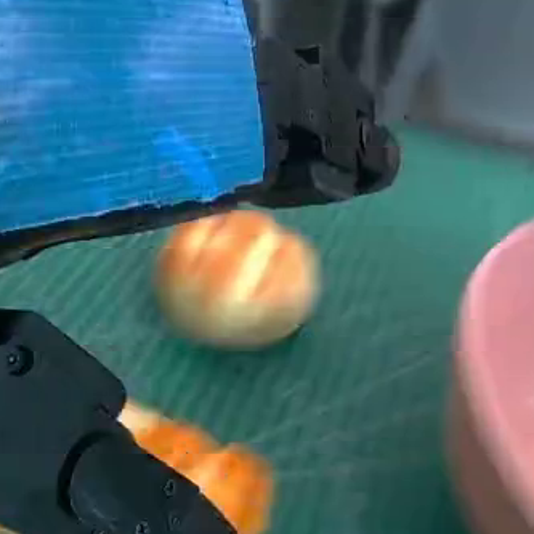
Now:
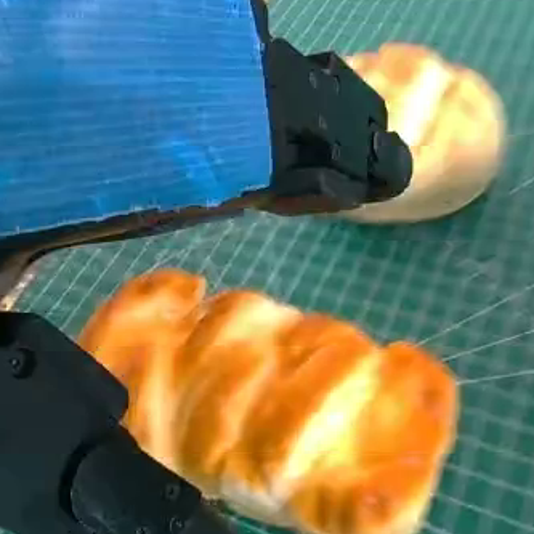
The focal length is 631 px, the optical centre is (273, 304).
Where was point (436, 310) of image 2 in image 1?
[252, 423]
